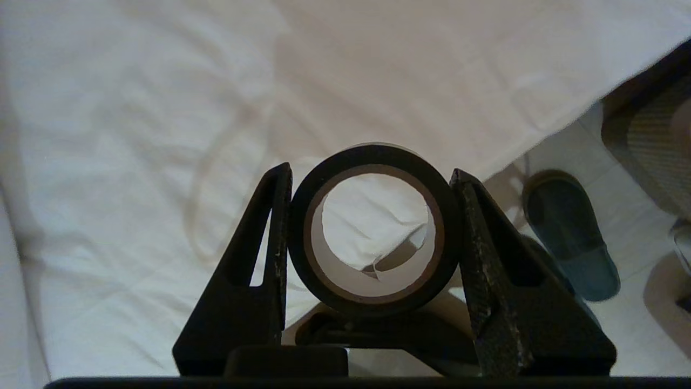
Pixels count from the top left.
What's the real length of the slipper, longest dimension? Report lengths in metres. My estimate is 0.256 m.
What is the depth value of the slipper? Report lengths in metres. It's roughly 0.598 m from the lens.
